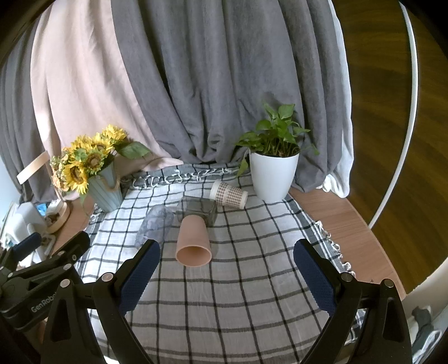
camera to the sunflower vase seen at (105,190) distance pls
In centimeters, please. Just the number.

45.3

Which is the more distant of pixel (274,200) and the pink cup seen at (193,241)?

pixel (274,200)

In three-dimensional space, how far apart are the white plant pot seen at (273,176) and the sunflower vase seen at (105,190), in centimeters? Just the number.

51.0

